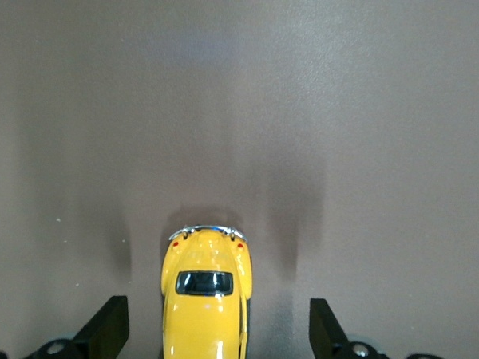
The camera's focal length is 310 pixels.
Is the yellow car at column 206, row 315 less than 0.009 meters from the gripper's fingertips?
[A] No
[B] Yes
A
